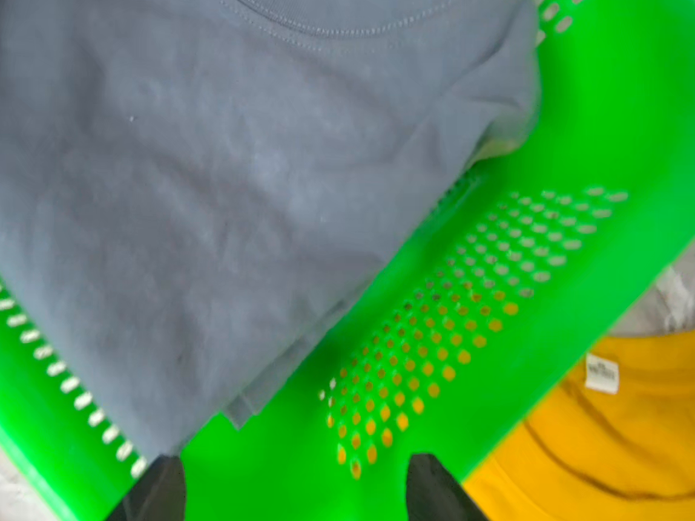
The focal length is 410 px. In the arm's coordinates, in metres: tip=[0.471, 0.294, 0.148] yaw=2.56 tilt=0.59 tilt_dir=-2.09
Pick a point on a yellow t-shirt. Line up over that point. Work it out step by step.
Yellow t-shirt: pixel (691, 489)
Spot straight below the gripper: (310, 386)
Offset right in the picture ≈ 0.178 m
Offset up in the picture ≈ -0.042 m
Picture right, in the arm's axes = (cos(yaw), sin(yaw)) = (cos(2.56), sin(2.56)) = (-0.836, 0.549)
Picture up, in the arm's axes = (-sin(yaw), cos(yaw)) = (-0.549, -0.836)
Move = offset right × picture right + offset up × picture up = 0.178 × (-0.836, 0.549) + (-0.042) × (-0.549, -0.836) = (-0.126, 0.133) m
New position = tip + move = (0.471, 0.294) + (-0.126, 0.133) = (0.345, 0.427) m
Length of the move = √((-0.126)² + 0.133²) = 0.183 m
Lined up before the move (within 0.02 m)? 0.183 ≥ 0.02, so no
